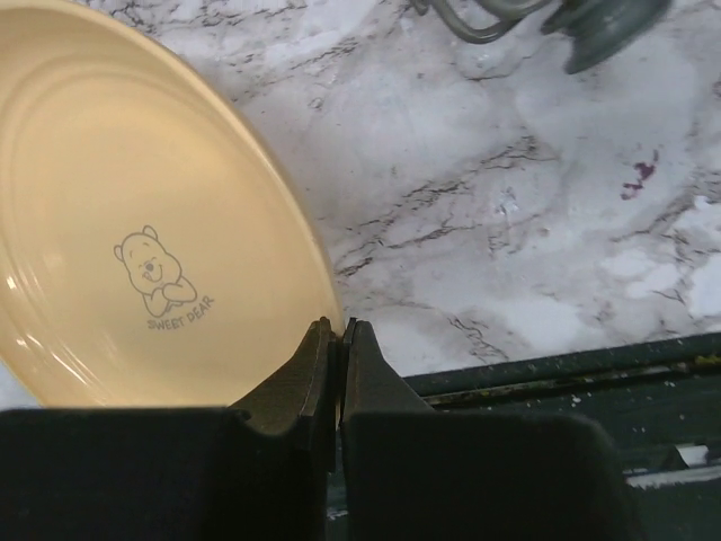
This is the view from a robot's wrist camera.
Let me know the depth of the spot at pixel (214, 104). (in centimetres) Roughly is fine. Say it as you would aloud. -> twelve centimetres
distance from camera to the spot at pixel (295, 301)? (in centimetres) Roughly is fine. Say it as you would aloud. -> sixteen centimetres
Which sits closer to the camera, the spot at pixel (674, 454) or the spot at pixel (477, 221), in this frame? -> the spot at pixel (477, 221)
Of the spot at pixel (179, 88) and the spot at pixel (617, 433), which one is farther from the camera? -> the spot at pixel (617, 433)
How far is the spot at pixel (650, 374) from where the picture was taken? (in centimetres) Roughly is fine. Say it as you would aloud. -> twenty-five centimetres
